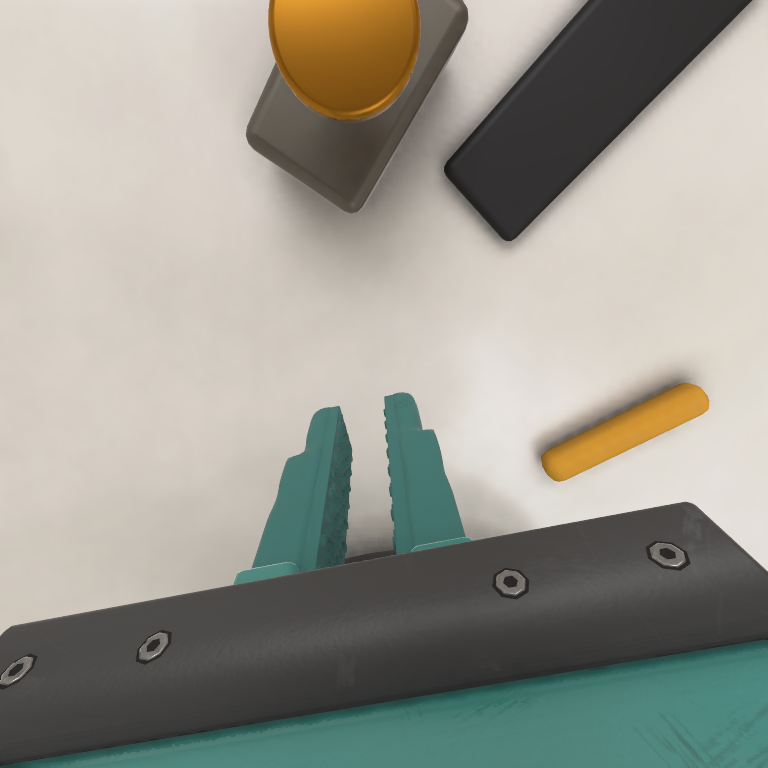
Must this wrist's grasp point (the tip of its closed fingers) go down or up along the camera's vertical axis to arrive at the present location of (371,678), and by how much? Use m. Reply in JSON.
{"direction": "down", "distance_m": 0.020}

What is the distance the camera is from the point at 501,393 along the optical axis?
0.443 metres

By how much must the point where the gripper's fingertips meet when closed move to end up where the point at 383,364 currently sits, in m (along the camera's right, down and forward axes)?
(0.006, -0.035, 0.274)

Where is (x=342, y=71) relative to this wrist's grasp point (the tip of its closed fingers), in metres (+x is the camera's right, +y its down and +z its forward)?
(-0.013, -0.161, 0.039)

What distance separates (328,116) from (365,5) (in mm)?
46

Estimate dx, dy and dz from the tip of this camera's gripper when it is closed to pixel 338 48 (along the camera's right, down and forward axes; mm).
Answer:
(-15, -169, 36)

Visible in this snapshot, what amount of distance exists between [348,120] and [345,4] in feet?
0.142

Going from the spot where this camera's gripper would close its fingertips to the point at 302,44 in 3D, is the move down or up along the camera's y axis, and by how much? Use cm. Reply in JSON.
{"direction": "up", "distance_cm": 17.0}

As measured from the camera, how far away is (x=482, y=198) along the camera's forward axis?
13.71 inches

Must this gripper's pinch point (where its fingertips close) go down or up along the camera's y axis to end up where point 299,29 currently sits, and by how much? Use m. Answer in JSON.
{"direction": "up", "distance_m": 0.175}

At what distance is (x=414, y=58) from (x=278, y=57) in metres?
0.063

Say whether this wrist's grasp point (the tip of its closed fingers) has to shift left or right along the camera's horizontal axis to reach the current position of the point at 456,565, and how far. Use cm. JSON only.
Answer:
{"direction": "right", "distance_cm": 1.7}

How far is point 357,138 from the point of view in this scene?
0.266m

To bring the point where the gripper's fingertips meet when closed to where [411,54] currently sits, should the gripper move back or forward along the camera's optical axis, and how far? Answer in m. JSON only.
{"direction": "forward", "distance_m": 0.037}

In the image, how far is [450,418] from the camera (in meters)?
0.453

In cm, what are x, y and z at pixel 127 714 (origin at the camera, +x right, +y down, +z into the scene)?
(-3.1, 4.0, 5.0)

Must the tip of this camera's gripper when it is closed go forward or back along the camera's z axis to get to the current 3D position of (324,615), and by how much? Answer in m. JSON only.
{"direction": "back", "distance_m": 0.096}

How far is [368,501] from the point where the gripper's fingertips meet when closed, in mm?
368

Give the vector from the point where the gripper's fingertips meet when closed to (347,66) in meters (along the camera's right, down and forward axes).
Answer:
(-0.011, -0.163, 0.038)

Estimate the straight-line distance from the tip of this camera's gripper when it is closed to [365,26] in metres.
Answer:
0.179
